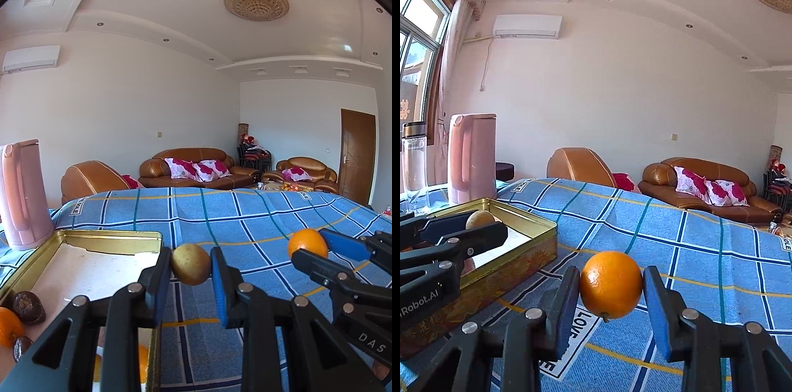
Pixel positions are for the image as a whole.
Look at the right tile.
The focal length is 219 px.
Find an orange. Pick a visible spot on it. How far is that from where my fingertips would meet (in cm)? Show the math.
Where the fingertips would meet: pixel (611, 275), depth: about 12.9 cm
Orange: pixel (611, 284), depth: about 10.7 cm
Ahead = object depth - fingertip depth = 10.7 - 12.9 = -2.2 cm
Right of the fingertips: about 0.0 cm
Down from the fingertips: about -0.1 cm
Straight-line distance = sqrt(ahead^2 + right^2 + down^2) = sqrt((-2.2)^2 + 0.0^2 + (-0.1)^2) = 2.2 cm
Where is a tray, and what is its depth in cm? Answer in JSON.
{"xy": [536, 241], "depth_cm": 26.5}
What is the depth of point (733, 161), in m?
3.168
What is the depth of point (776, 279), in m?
0.277
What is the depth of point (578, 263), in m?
0.314
